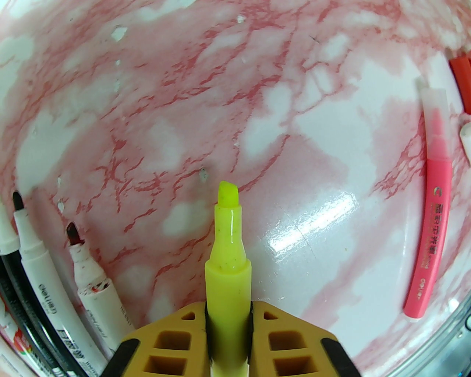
Q: Operator check: the pink highlighter at column 434, row 235 left or right of TCP?
A: Easy: right.
Q: What planar nudge makes the fingers point straight at the yellow highlighter at column 227, row 264?
A: Just 0.2 inches to the right and 1.1 inches up.
Q: vertical distance from gripper axis to the pink highlighter at column 434, row 235 (end-effector frame)?
A: A correction of 0.8 inches up.
Q: Give me the range from the camera to the yellow highlighter at column 227, row 264.
A: The yellow highlighter at column 227, row 264 sits about 2.9 inches away.
